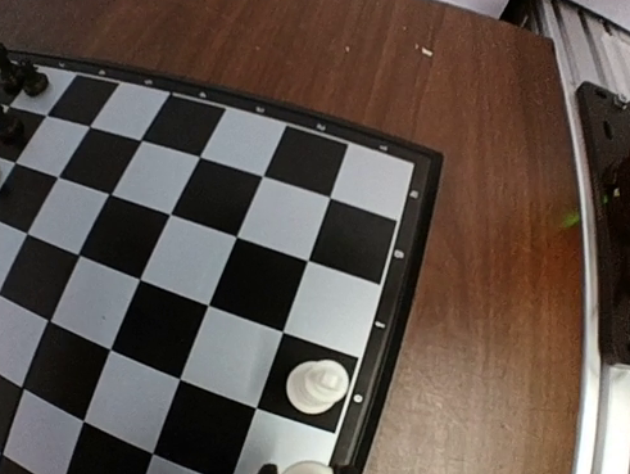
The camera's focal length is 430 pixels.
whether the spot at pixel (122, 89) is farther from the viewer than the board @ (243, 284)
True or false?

True

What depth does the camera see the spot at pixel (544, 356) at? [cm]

18.8 cm

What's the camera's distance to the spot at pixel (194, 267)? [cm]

17.2 cm

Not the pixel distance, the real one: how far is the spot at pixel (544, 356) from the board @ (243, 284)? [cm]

14.9 cm

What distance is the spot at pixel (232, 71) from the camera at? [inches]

9.4 in

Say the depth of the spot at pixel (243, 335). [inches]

6.4 in

